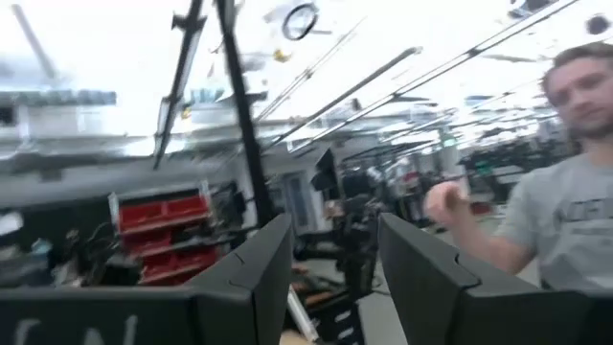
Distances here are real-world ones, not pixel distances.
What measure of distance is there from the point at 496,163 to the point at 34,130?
5.941m

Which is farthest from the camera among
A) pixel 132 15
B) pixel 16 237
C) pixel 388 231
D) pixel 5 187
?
pixel 5 187

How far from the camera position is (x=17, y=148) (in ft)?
12.424

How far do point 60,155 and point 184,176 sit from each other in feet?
5.097

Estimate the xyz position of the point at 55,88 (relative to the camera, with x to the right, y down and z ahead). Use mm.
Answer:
(-2960, -1016, 3573)

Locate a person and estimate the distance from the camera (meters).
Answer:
(565, 202), 0.702 meters

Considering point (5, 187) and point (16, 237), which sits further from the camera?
point (5, 187)

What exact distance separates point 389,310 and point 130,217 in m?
3.200

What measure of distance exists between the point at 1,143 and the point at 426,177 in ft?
18.775

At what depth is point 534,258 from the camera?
772mm

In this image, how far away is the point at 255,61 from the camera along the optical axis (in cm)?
382.2

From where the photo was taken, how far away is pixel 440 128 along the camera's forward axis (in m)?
4.798

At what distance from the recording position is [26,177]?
3.974 m

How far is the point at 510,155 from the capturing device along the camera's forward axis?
395.9 cm

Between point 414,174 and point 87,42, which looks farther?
point 414,174

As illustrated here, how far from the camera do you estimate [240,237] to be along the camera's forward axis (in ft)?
12.489

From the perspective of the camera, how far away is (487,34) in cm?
396.2

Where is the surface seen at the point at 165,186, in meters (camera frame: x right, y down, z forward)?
(-2.121, 0.155, 4.555)
